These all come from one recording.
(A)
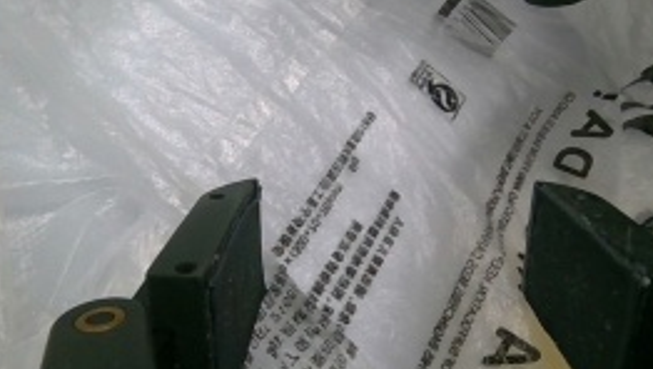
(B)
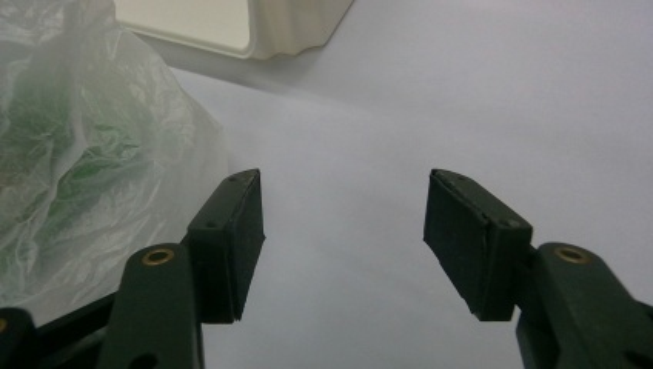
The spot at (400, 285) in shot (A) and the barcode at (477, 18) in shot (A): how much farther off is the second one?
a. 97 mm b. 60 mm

b. 60 mm

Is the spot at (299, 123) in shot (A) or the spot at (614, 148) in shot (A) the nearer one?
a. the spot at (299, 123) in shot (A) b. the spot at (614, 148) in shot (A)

a. the spot at (299, 123) in shot (A)

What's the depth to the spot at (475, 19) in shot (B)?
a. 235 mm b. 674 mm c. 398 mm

a. 235 mm

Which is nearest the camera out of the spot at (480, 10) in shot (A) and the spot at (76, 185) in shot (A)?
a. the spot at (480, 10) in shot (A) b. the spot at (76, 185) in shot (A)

b. the spot at (76, 185) in shot (A)

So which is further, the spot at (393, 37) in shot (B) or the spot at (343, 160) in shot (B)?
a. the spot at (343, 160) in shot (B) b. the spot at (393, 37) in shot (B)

b. the spot at (393, 37) in shot (B)

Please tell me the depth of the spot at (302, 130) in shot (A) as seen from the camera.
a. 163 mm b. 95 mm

a. 163 mm

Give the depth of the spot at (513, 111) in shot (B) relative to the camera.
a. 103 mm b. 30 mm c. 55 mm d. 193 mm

d. 193 mm

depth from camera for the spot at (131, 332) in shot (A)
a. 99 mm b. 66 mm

b. 66 mm

